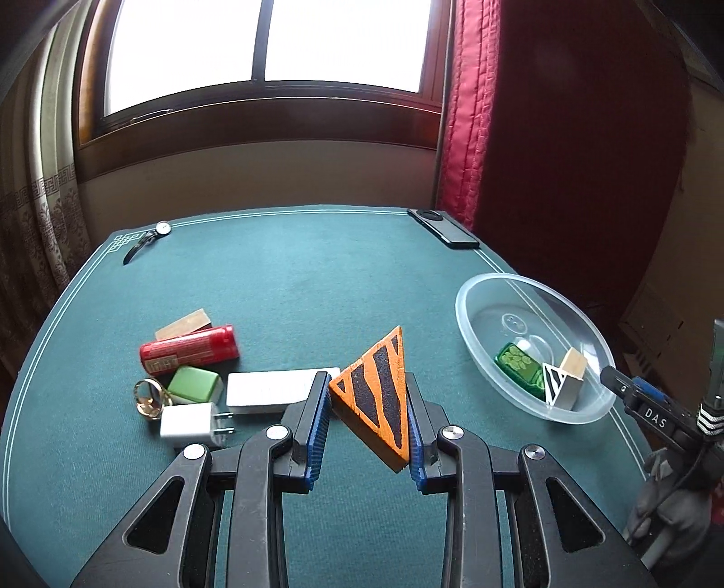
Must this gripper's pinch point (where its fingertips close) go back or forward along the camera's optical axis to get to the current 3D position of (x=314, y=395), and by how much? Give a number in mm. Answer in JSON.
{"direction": "back", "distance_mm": 35}

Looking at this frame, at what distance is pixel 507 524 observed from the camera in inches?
5.32

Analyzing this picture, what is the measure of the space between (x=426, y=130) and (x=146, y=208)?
30.46 inches

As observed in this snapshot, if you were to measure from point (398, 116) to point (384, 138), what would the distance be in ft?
0.241

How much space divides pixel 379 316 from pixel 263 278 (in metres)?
0.147

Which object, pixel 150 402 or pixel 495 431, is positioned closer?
pixel 150 402

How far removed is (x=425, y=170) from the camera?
692mm

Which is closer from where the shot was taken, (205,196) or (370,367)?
(370,367)

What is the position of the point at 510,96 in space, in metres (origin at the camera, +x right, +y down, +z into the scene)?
(0.286, -0.409, 0.367)

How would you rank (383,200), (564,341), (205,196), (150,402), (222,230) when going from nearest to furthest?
(150,402), (564,341), (222,230), (205,196), (383,200)

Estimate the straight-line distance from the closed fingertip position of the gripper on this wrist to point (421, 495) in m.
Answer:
0.108

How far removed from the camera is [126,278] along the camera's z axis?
296 millimetres

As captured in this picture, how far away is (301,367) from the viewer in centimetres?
23.2

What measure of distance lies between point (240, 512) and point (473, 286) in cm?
31.1

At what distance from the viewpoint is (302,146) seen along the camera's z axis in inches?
22.88

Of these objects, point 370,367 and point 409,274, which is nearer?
point 370,367

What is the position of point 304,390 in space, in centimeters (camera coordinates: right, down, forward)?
(-4.4, 6.3, 19.9)

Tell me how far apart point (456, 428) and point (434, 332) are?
0.705 ft

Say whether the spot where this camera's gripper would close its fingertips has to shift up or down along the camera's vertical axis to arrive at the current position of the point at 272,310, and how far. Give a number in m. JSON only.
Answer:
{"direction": "up", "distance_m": 0.031}

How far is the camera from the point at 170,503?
46 millimetres

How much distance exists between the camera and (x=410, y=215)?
1.811 ft

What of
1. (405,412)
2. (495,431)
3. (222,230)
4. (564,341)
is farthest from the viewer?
(222,230)

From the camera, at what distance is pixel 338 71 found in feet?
1.889

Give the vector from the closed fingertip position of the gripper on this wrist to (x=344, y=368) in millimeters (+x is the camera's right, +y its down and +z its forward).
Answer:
(-16, 19, 108)

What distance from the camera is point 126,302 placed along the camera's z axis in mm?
261

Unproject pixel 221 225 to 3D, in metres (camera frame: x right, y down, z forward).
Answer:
(-0.250, -0.144, 0.432)

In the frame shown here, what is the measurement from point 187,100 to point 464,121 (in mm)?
695
